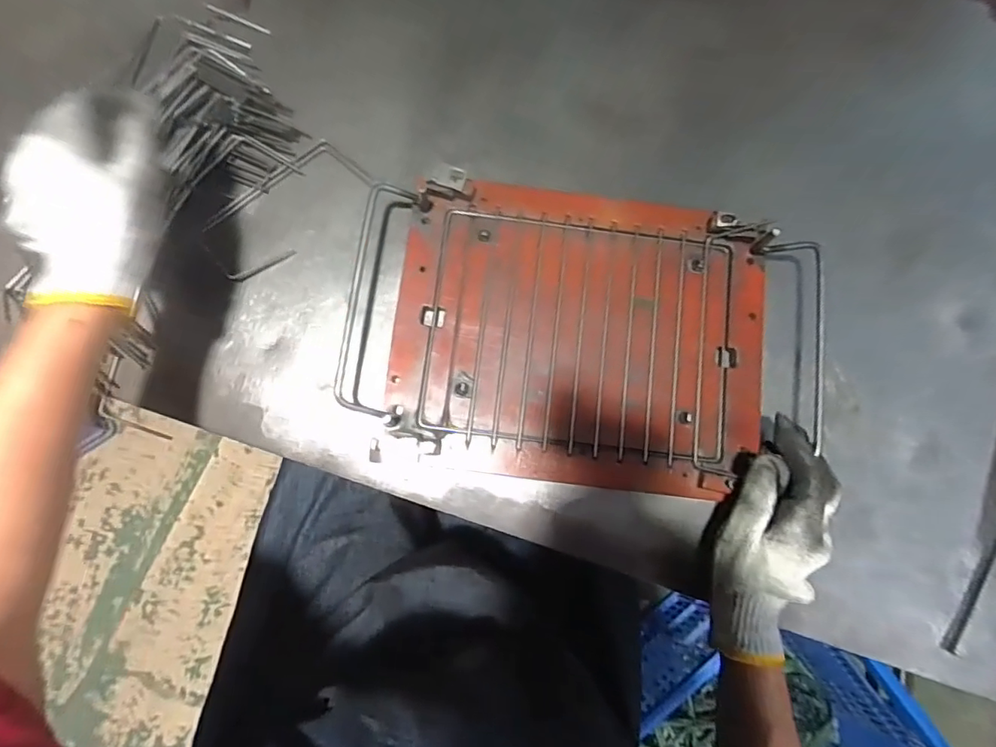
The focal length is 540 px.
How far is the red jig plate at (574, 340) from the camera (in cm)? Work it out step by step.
Opposite edges: (395, 314), (762, 365)
Real size ≈ 30.1 cm
Apparent size = √((762 − 395)² + (365 − 314)²) = 371 px
Distance = focal length × real size / apparent size = 540 × 30.1 / 371 = 43.8 cm
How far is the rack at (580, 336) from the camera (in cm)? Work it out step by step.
Opposite edges: (396, 301), (822, 357)
Real size ≈ 34.7 cm
Apparent size = √((822 − 396)² + (357 − 301)²) = 430 px
Distance = focal length × real size / apparent size = 540 × 34.7 / 430 = 43.6 cm
